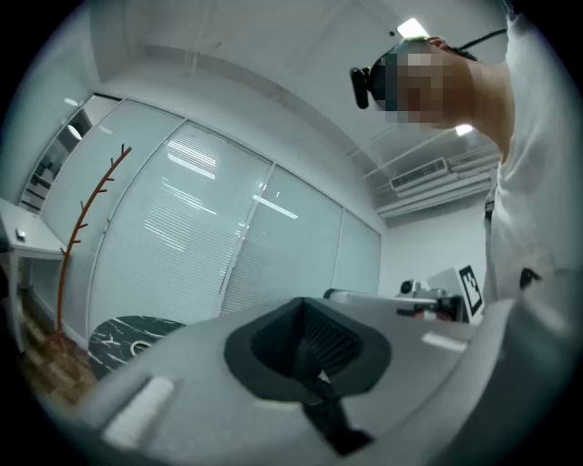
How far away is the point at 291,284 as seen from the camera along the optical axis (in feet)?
4.162

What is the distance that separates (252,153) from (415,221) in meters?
2.762

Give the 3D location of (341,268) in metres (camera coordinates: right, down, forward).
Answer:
(0.583, 0.456, 1.629)

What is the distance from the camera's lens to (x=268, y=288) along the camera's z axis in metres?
1.156

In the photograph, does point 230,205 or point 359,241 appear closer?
point 230,205

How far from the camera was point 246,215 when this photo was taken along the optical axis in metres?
1.178

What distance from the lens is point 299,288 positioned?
1.300 m

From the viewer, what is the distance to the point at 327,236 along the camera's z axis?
1598mm

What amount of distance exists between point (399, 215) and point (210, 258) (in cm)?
308.2

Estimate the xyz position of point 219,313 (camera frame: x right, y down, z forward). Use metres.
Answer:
(-0.585, 0.648, 0.910)

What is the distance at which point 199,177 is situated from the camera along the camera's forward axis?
1011 millimetres

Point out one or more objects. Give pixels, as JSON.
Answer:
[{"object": "table", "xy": [127, 336]}, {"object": "red coat stand", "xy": [72, 239]}]

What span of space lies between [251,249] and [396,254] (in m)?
2.350

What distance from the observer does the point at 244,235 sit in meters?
1.133

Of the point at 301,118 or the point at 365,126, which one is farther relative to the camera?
the point at 301,118

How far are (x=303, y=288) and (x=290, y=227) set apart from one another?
64.5 cm

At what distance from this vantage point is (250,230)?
1.167m

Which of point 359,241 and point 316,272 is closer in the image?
point 316,272
